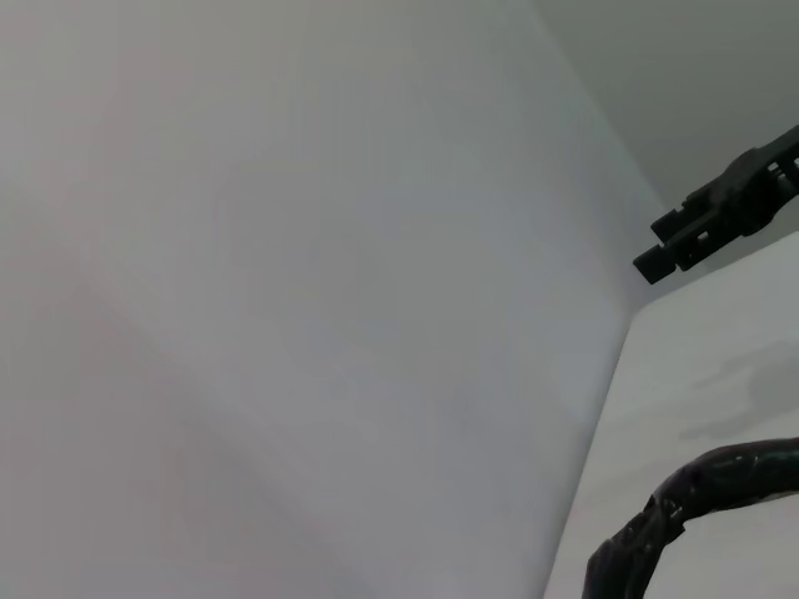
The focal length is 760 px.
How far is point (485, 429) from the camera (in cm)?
54.5
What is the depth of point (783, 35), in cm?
76.7
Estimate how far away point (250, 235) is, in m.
0.446
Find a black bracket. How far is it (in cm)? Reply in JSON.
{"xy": [739, 202], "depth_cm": 48.0}
